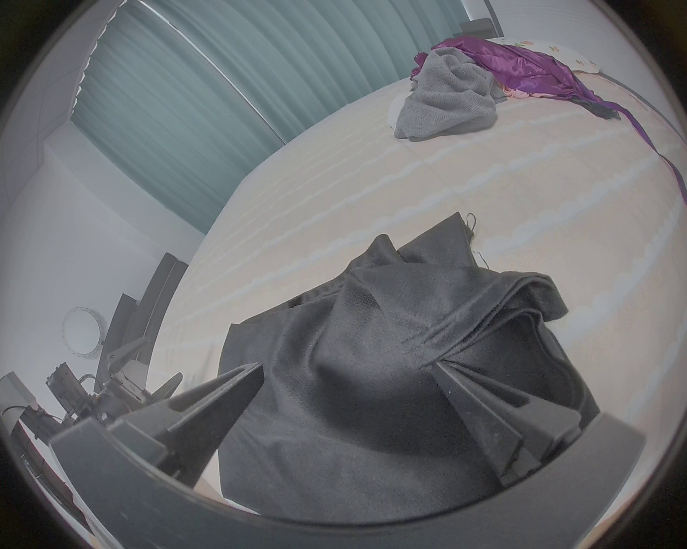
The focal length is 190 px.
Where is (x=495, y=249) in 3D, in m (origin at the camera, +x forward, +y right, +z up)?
(0.115, 0.115, 0.019)

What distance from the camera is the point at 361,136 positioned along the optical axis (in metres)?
0.366

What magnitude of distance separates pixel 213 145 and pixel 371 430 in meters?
1.975

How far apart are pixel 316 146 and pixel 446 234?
0.589 m

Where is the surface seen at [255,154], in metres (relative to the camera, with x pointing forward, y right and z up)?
(1.316, -0.747, 1.018)

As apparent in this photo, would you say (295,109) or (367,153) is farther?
(295,109)

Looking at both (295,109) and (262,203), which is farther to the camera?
(295,109)

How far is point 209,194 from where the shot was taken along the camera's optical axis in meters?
1.562

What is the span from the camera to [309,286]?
0.651 ft

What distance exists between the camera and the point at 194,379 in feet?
0.793

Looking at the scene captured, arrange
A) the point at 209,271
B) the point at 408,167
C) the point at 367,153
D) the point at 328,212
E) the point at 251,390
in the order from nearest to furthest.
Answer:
the point at 251,390
the point at 408,167
the point at 328,212
the point at 367,153
the point at 209,271

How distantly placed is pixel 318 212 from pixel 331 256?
4.04 inches

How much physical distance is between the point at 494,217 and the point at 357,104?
949 millimetres

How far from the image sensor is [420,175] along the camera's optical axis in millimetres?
197

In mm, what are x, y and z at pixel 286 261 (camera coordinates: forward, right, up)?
(248, -78, 18)

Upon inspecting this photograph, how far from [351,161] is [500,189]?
0.853 ft

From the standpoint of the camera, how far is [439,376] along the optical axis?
79 mm

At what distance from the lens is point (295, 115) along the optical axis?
1085mm

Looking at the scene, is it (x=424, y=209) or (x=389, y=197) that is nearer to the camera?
(x=424, y=209)

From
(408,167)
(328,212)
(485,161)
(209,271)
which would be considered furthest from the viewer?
(209,271)

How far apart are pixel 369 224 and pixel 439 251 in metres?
0.098

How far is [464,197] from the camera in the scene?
150mm

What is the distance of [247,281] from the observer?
28.7 centimetres
